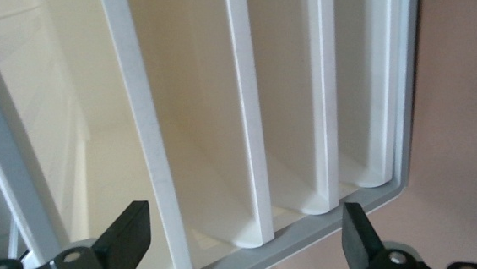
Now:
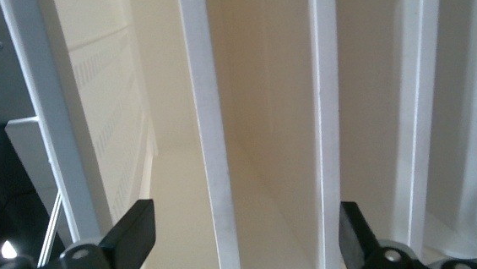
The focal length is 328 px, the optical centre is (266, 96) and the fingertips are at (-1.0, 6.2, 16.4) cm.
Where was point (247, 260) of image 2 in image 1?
[190, 219]
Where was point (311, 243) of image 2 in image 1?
[246, 191]
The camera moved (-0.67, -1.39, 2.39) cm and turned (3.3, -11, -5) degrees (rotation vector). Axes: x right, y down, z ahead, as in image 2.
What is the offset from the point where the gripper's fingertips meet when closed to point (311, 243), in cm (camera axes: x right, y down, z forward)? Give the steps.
Match in image 1: (246, 191)
Lens distortion: small
With the camera's turn undone = (246, 191) rotated by (-3.3, 11, 5) degrees = (300, 213)
Shift in y = 213 - 243 = -30 px
Pixels from centre = 213 - 96 = 117 px
Depth = (focal length × move down - pixels from centre × move ahead) / shift = (328 × (-1.39) - 117 × 2.39) / (-30) = (-455.92 - 279.63) / (-30) = -735.55 / (-30) = 24.5 cm
Right of the camera = (x - centre x) × depth / focal length = (311 - 266) × 24.5 / 328 = 3.4 cm
Down from the camera = (y - centre y) × depth / focal length = (243 - 96) × 24.5 / 328 = 11.0 cm
From the fingertips = (right, down, depth) - fingertips = (3.4, 11.0, 24.5) - (-1.0, 6.2, 16.4) = (4.4, 4.8, 8.1) cm
Between the fingers? no
